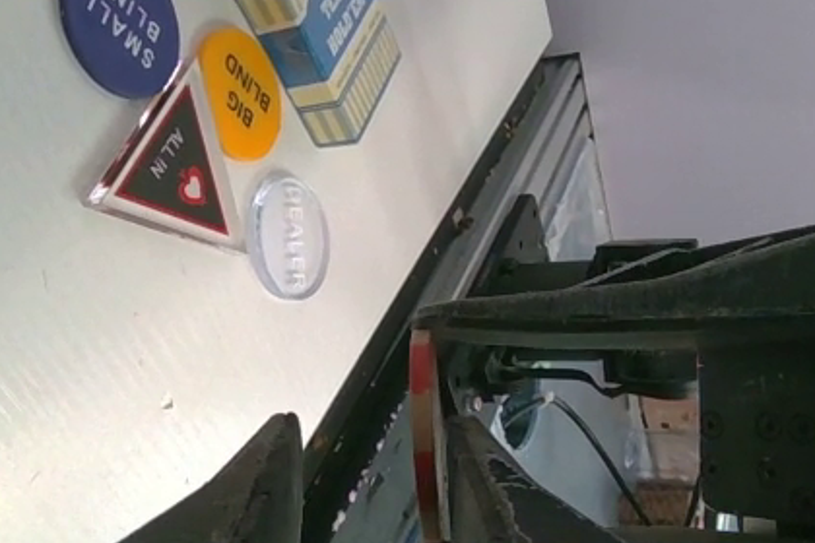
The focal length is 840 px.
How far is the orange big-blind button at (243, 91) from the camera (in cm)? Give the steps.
Physical span ≈ 4.9 cm
Edges: (226, 28), (262, 157)
Apparent span = √((262 − 226)² + (157 − 28)²) = 134 px
Distance = focal length × physical span ÷ apparent span = 840 × 4.9 ÷ 134 = 30.7 cm
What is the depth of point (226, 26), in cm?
31.4
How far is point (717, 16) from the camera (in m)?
0.674
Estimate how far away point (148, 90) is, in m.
0.273
